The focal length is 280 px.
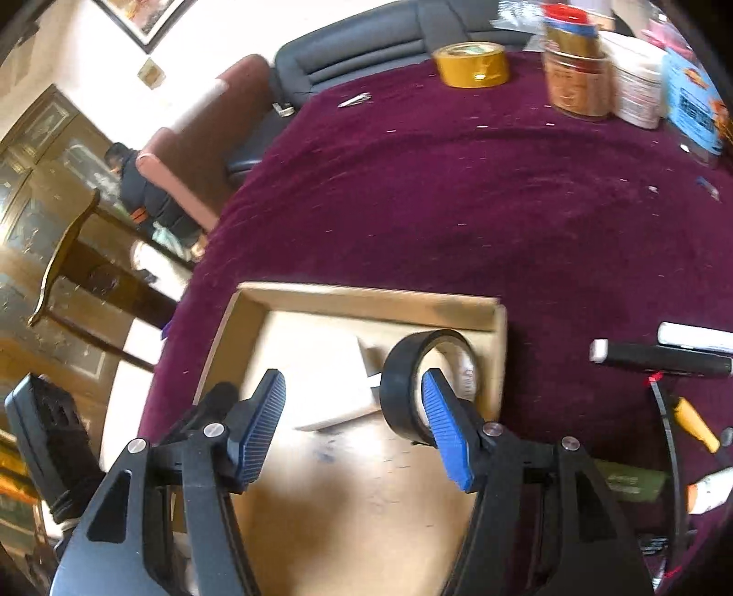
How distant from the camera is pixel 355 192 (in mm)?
264

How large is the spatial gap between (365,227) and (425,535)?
0.760 feet

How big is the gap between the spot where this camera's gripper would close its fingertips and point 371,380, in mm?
24

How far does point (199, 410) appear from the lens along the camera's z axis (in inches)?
4.98

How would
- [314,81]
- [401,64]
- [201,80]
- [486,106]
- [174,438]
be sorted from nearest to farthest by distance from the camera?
[174,438] → [486,106] → [401,64] → [314,81] → [201,80]

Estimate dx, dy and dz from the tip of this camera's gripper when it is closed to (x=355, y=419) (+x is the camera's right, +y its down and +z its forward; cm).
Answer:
(0.1, 3.6, 3.5)

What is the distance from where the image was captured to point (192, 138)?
0.923 meters

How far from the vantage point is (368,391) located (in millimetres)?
149

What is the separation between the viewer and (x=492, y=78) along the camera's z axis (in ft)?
0.828

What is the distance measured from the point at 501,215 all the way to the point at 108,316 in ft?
9.206

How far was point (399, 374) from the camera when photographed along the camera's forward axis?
0.410 ft

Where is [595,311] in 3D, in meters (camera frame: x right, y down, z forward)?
(0.149, 0.006, 0.125)

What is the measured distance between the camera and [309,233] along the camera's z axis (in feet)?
0.871

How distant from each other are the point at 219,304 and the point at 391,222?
0.195 metres

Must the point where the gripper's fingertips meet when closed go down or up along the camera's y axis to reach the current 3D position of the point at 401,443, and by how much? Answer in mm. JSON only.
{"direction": "down", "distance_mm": 45}

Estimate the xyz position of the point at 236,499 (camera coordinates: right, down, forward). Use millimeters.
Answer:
(-91, 156, 170)

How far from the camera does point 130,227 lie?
639mm

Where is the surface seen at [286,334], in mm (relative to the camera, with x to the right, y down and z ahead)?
(-52, 26, 219)

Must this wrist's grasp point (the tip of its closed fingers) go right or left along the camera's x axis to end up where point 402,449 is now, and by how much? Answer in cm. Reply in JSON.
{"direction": "right", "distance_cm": 2.8}

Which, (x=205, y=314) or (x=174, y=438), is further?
(x=205, y=314)

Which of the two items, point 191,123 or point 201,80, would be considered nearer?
point 191,123

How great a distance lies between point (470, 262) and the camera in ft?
0.590

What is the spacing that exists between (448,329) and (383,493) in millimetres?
101

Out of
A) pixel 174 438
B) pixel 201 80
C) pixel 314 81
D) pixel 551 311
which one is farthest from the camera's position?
pixel 201 80

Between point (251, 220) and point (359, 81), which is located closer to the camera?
point (251, 220)

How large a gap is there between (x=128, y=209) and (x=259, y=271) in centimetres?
129.2

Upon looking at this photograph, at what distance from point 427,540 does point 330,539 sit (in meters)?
0.061
